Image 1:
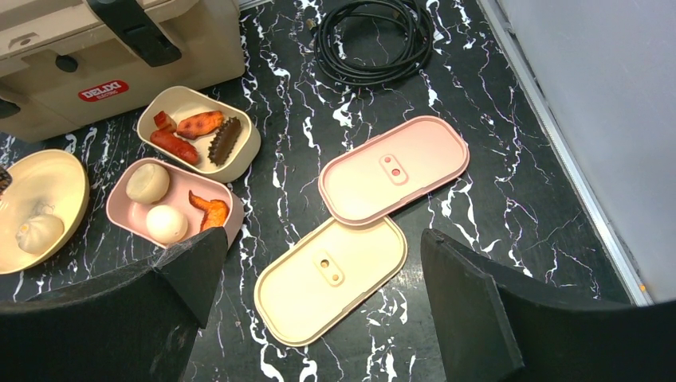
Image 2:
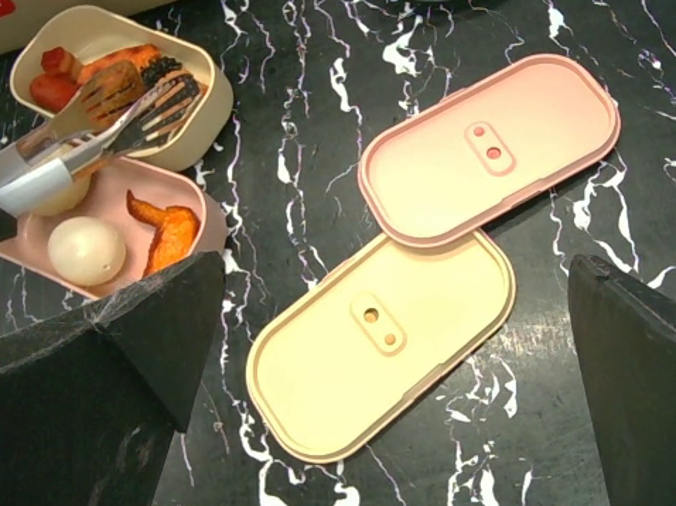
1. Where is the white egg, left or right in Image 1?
left
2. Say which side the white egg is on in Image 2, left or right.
left
